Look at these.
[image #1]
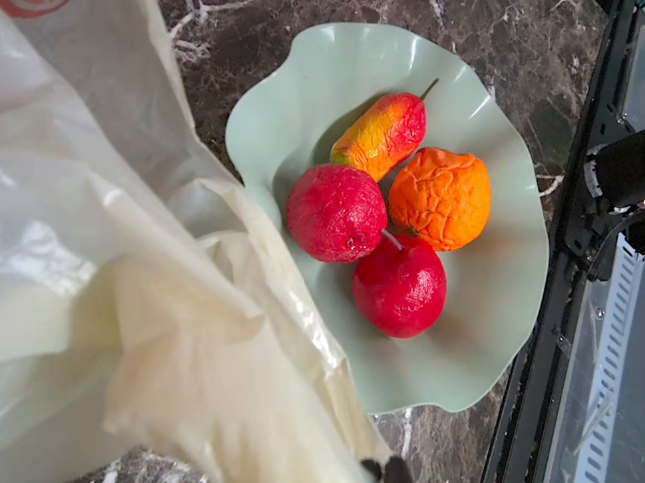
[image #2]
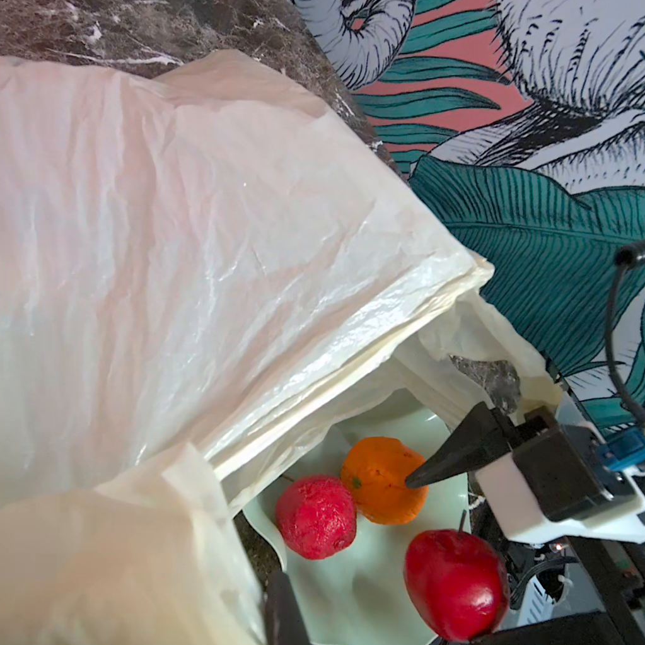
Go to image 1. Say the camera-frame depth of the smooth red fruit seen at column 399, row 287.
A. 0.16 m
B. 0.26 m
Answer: B
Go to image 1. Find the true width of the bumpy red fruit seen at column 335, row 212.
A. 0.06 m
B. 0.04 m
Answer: A
